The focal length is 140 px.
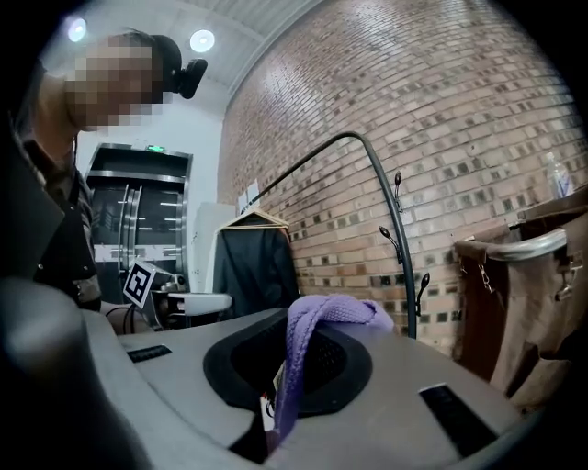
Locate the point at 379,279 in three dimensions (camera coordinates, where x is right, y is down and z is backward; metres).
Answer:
(0.381, 0.200, -0.550)

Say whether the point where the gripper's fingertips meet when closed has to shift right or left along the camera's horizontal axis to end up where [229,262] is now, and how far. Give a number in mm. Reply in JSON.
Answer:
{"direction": "left", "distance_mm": 370}

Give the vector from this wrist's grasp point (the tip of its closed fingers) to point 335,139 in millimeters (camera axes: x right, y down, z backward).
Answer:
(170, -430, -371)

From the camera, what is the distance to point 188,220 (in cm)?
198.8

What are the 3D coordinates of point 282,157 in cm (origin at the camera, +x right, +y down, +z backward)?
(-9.8, -62.3, -103.1)

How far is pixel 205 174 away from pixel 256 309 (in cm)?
268.5

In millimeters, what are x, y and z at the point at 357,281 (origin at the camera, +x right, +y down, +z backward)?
(306, 227, -624)

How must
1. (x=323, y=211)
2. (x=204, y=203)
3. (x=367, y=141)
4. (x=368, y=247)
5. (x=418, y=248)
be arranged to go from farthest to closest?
(x=204, y=203), (x=323, y=211), (x=368, y=247), (x=418, y=248), (x=367, y=141)

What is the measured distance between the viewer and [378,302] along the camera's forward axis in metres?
0.55

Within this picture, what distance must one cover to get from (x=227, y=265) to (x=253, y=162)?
1148 mm

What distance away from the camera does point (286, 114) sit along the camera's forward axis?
1.01 m

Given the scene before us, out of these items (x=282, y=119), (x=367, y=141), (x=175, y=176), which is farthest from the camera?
(x=175, y=176)

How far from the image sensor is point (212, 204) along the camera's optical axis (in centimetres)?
149.6

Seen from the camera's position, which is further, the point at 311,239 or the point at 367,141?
the point at 311,239

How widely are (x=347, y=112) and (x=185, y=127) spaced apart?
345.4cm

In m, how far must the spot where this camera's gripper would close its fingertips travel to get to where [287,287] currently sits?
0.75

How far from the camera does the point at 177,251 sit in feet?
6.09

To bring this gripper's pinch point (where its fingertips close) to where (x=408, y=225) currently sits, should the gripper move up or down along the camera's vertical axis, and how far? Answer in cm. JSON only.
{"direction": "up", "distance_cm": 9.2}

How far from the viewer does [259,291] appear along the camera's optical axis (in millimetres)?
776

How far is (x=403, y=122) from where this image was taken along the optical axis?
438 mm

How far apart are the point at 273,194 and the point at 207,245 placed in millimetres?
926

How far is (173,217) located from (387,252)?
2.86 meters

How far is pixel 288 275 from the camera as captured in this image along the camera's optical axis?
0.83m

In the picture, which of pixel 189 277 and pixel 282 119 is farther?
pixel 189 277

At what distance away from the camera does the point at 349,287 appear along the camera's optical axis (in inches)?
25.72

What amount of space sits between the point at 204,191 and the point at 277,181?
222.4 centimetres

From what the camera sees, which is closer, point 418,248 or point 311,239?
point 418,248
